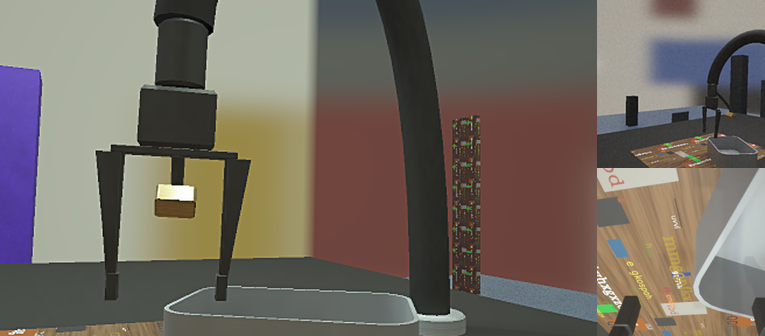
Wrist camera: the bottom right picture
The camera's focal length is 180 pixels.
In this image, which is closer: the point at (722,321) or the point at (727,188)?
The point at (727,188) is closer to the camera.
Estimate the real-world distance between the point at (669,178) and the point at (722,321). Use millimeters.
It's about 236 millimetres.
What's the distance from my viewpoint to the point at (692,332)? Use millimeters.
Close to 321 millimetres.
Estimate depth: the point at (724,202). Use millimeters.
The camera is 106 millimetres from the point at (724,202).
